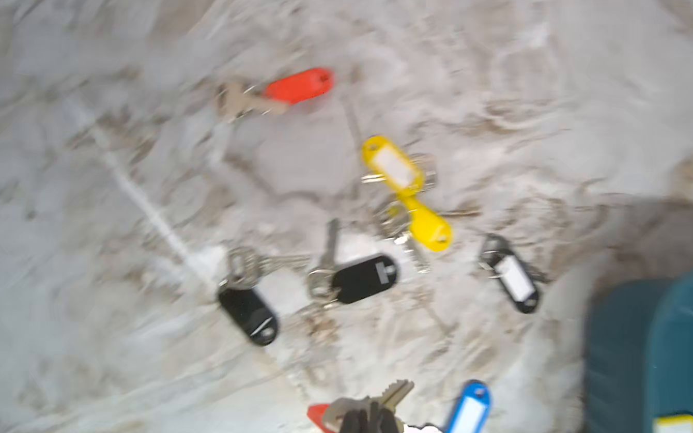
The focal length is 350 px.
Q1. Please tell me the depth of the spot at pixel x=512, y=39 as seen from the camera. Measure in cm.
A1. 25.8

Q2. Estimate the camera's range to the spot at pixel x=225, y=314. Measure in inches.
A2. 9.0

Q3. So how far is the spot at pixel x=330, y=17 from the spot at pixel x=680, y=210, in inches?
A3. 11.6

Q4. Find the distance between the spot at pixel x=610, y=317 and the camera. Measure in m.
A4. 0.210

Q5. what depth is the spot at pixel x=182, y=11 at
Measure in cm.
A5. 25.1

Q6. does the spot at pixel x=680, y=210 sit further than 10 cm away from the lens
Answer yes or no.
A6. Yes

